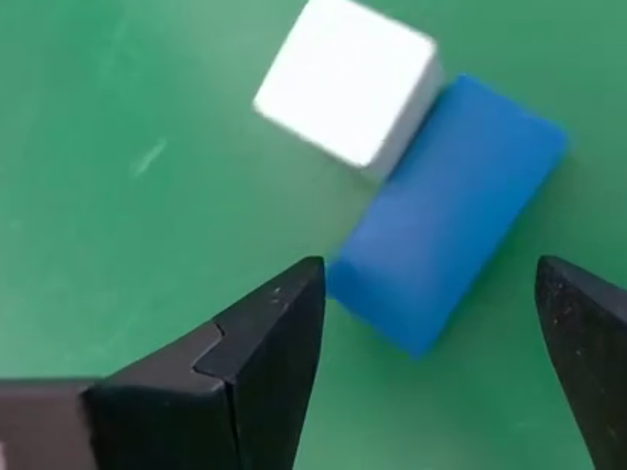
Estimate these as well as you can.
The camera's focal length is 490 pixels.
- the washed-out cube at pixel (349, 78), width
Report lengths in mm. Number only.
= 34
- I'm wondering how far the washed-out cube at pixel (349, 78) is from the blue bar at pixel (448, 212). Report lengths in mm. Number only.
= 37
